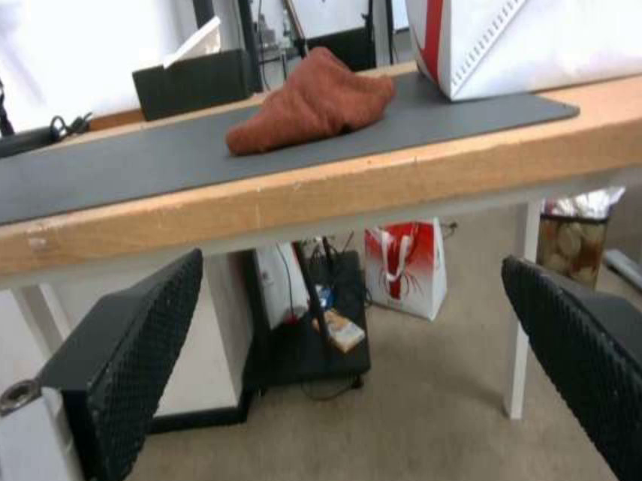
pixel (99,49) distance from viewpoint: 83 centimetres
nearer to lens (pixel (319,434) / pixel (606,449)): Pixel (606,449)
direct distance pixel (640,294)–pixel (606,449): 167 centimetres
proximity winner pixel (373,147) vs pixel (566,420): Pixel (373,147)
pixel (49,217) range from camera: 26 centimetres
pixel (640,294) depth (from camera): 133 centimetres
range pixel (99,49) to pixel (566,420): 137 centimetres
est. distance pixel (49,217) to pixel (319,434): 97 centimetres
